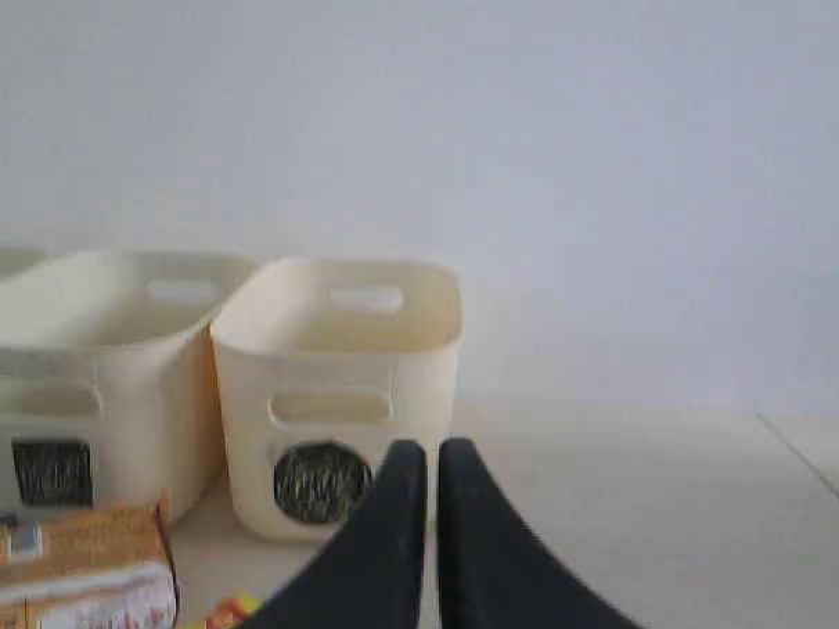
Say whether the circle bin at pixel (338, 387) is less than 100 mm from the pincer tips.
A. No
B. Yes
A

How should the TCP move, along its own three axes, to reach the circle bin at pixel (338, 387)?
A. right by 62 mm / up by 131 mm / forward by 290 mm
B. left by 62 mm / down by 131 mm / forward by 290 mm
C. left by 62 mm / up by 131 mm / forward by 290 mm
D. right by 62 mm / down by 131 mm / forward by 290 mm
B

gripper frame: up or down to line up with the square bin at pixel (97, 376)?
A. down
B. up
A

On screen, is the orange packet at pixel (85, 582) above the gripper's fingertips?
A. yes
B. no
B

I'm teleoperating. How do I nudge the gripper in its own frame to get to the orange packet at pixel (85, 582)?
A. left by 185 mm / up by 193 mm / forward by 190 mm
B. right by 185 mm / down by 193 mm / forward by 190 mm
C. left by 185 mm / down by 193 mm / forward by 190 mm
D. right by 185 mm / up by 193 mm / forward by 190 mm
C

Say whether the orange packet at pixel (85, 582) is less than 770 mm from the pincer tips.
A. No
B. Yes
B

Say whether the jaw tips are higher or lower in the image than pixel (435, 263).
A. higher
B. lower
B

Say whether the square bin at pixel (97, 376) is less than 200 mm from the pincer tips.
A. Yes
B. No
B

